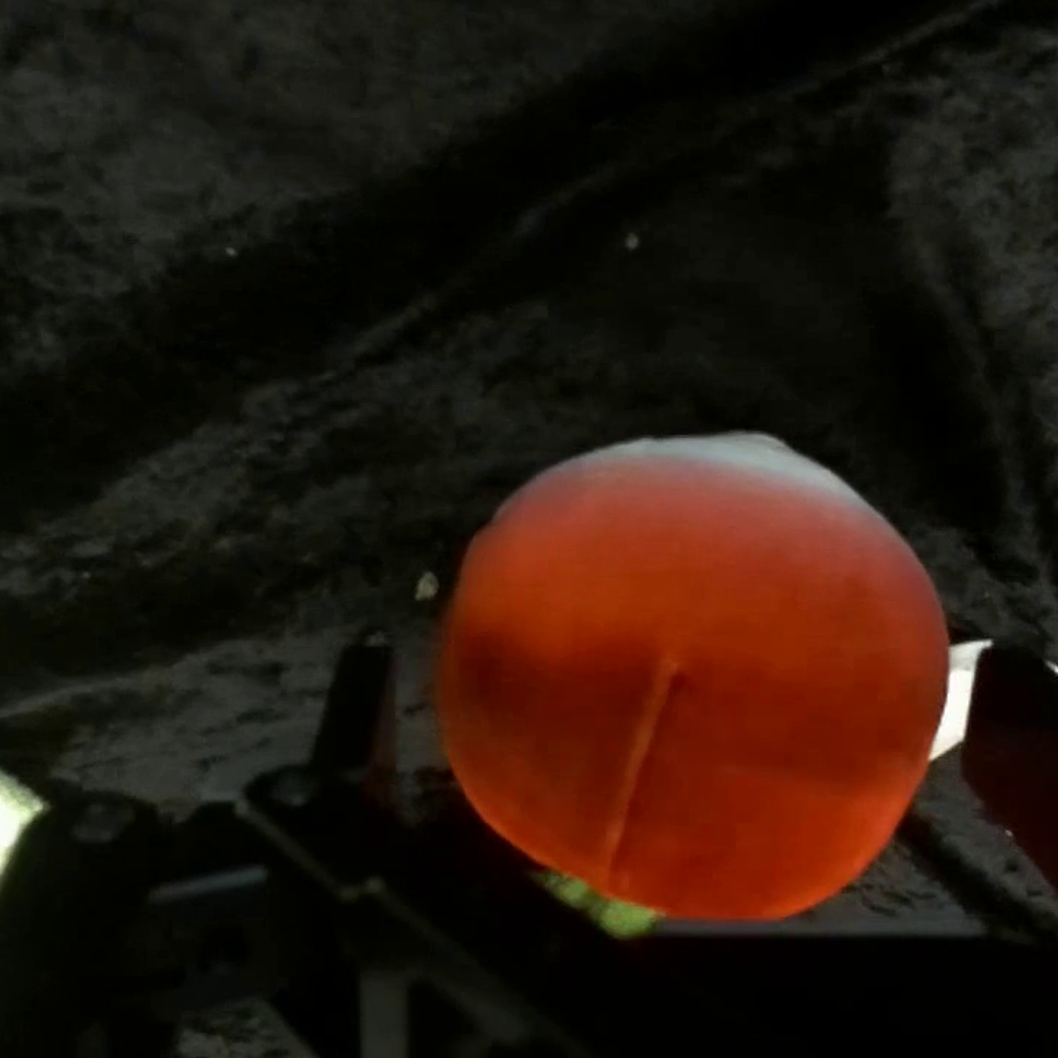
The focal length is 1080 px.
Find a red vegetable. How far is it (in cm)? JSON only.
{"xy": [689, 681], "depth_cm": 14.2}
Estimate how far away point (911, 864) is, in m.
0.240
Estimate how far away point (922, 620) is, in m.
0.146
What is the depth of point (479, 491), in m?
0.188
